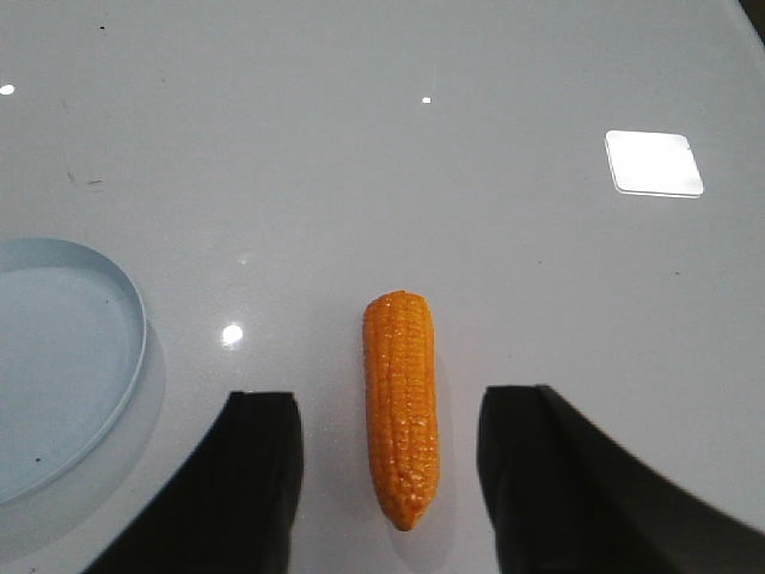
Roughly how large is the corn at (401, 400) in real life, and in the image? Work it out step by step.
Physical size ≈ 13.4 cm
Endpoints: (396, 292), (407, 530)
Apparent size = √((407 - 396)² + (530 - 292)²) = 238 px
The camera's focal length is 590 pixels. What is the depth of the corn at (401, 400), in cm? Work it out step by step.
Distance from the camera = focal length × physical size / apparent size = 590 × 13.4 / 238 = 33.2 cm
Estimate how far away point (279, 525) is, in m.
0.088
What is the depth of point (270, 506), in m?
0.083
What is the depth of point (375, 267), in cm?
42.6
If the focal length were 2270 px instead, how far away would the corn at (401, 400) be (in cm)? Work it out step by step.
Distance from the camera = focal length × physical size / apparent size = 2270 × 13.4 / 238 = 127.8 cm
